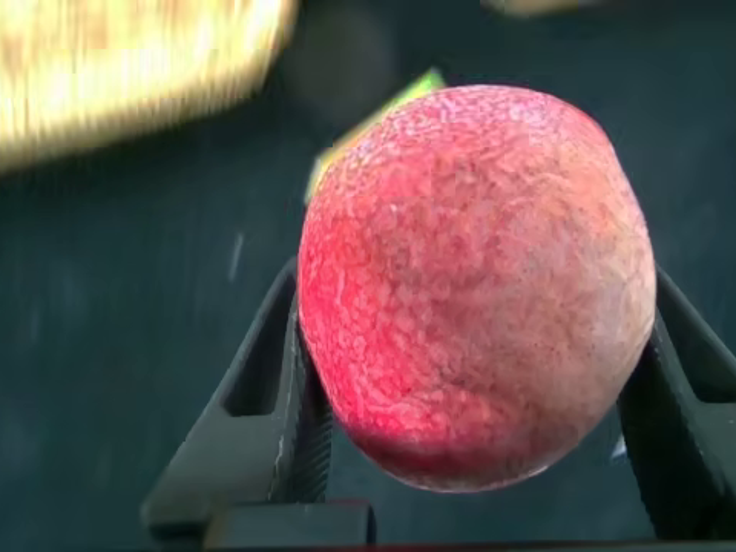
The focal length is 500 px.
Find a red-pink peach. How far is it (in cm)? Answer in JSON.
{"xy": [477, 292], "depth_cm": 6.4}
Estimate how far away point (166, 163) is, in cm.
19.8
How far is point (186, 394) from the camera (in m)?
0.221
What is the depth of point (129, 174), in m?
0.194
